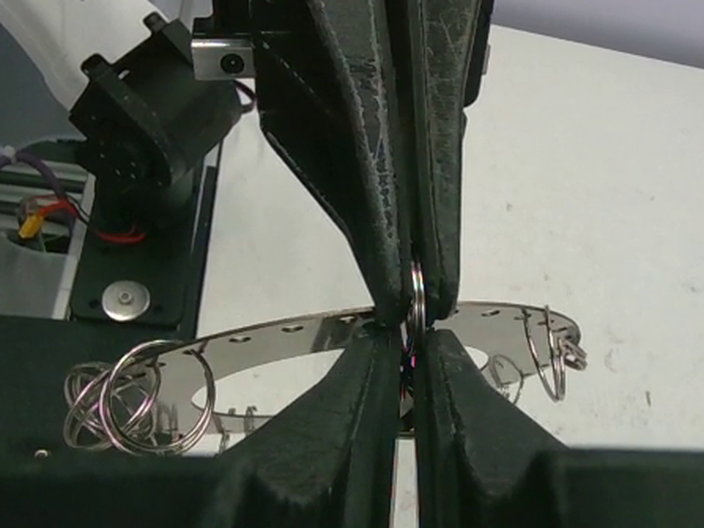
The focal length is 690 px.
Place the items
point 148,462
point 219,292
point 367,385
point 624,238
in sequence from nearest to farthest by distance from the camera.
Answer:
point 148,462, point 367,385, point 219,292, point 624,238

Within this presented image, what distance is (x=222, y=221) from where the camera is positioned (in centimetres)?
52.1

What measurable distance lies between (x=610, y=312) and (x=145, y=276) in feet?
1.194

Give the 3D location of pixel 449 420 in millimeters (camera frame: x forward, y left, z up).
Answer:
(92, -13, -21)

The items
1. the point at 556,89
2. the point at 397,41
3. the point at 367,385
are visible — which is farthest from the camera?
the point at 556,89

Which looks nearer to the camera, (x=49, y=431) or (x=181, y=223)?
(x=49, y=431)

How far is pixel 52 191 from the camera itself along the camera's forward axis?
0.492 meters

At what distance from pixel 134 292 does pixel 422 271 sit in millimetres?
380

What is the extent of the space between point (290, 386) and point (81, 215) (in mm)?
186

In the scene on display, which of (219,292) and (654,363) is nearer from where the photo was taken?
(219,292)

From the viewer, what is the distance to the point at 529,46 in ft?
2.257

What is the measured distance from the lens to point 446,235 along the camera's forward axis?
127 mm

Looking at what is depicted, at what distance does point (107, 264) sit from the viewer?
18.90 inches

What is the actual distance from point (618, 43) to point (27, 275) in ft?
2.060

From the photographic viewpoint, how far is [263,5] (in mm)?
156

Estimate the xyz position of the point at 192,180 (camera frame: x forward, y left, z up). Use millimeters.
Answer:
(511, 114, 61)

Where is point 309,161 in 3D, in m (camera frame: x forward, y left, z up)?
(0.162, 0.009, 0.024)

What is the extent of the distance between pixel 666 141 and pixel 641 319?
0.713 ft

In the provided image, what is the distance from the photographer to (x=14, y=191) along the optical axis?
0.490 m

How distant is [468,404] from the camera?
3.77 inches

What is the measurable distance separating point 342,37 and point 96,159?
0.328m

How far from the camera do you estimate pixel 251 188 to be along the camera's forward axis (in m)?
0.540

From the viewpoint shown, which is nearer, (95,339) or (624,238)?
(95,339)
